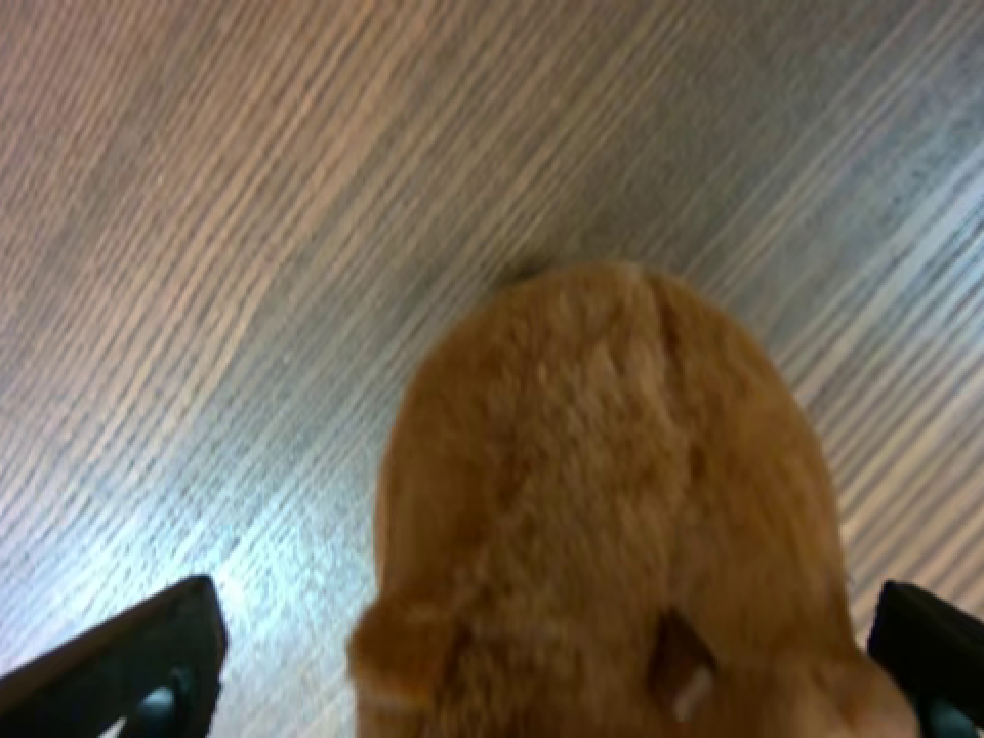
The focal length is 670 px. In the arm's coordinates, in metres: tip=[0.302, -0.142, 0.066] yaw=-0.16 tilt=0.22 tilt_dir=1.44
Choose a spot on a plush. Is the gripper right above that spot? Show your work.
Plush: pixel (609, 511)
Going straight down, the gripper lands at: (552, 610)
Error right in the image ≈ 0.007 m
Error up in the image ≈ 0.019 m
Image right, in the arm's axes = (cos(yaw), sin(yaw)) = (cos(-0.16), sin(-0.16)) = (0.987, -0.159)
Image up, in the arm's axes = (-sin(yaw), cos(yaw)) = (0.159, 0.987)
Move = error right × image right + error up × image up = 0.007 × (0.987, -0.159) + 0.019 × (0.159, 0.987) = (0.010, 0.018) m
Target = tip + move = (0.302, -0.142) + (0.010, 0.018) = (0.312, -0.124) m
Length of the move = √(0.010² + 0.018²) = 0.021 m
Lined up (within 0.02 m)? 0.021 ≥ 0.02, so no
